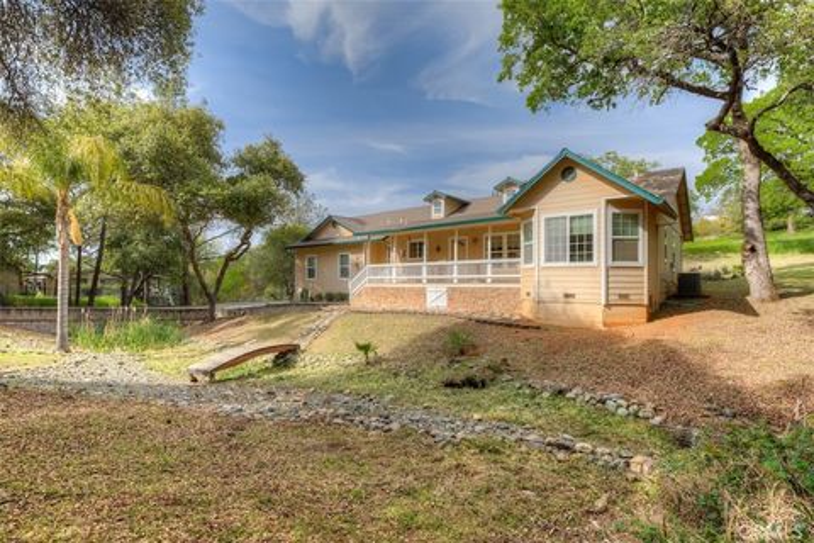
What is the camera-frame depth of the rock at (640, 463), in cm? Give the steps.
Edge pixels: (628, 464), (653, 464)
Physical size across the view ~ 28.8 cm
Size in pixels = 653 - 628 = 25 px
Focal length ~ 430 px
Distance = focal length * physical size / size in pixels = 430 * 28.8 / 25 = 495.4 cm
